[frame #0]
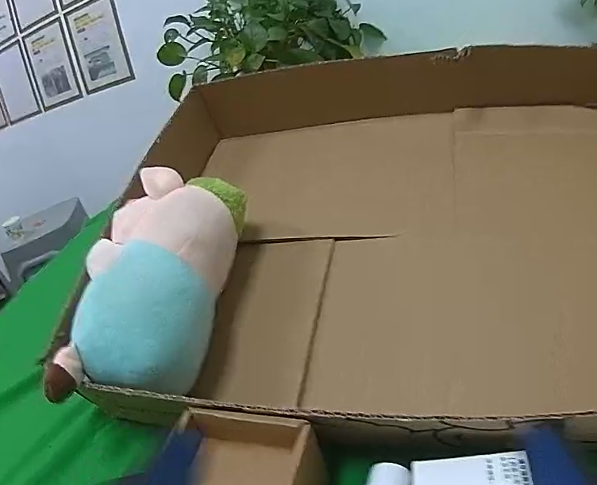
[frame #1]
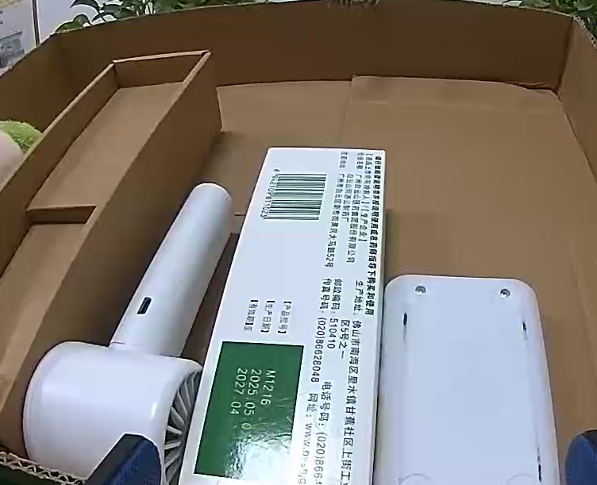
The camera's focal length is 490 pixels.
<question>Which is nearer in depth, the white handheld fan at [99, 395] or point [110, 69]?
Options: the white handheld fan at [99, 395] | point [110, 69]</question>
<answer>the white handheld fan at [99, 395]</answer>
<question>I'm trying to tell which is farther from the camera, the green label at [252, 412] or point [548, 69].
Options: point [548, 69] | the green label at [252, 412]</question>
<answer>point [548, 69]</answer>
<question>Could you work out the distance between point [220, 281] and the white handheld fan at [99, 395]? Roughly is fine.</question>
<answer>0.1 m</answer>
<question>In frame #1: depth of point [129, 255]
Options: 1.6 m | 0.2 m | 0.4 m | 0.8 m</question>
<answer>0.2 m</answer>
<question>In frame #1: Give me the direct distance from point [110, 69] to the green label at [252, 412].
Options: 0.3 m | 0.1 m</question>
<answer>0.3 m</answer>
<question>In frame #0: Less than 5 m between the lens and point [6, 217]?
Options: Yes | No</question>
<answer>Yes</answer>
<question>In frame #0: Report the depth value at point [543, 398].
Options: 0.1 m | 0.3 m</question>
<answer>0.3 m</answer>
